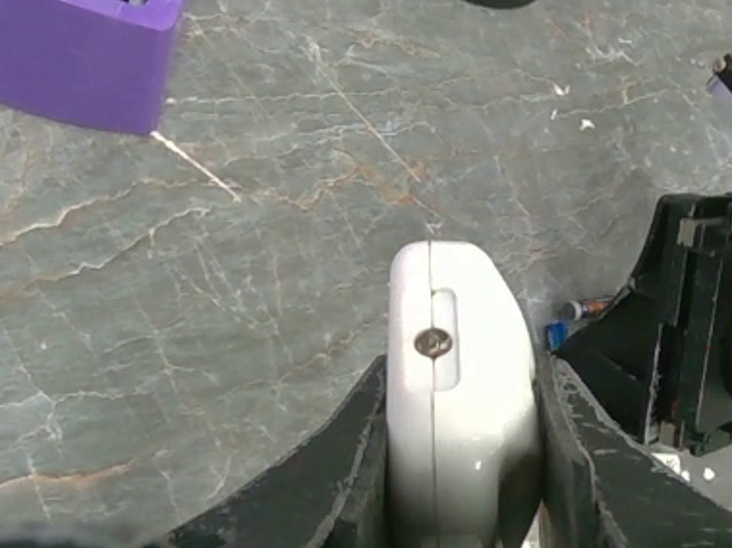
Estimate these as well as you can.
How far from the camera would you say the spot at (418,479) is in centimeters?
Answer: 10.5
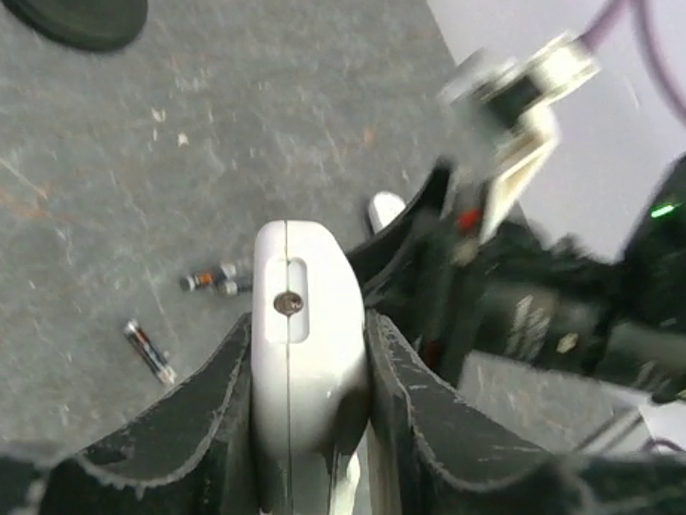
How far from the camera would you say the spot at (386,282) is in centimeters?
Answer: 26.7
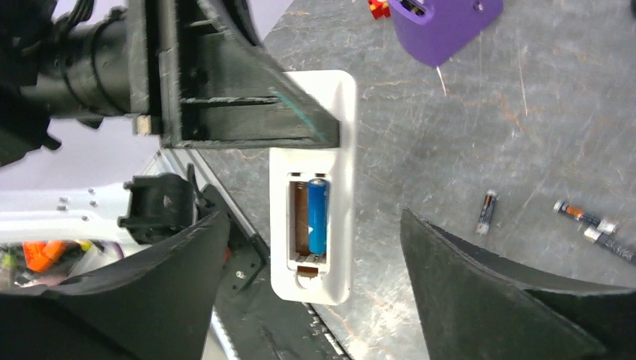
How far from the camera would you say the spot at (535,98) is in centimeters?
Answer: 32.6
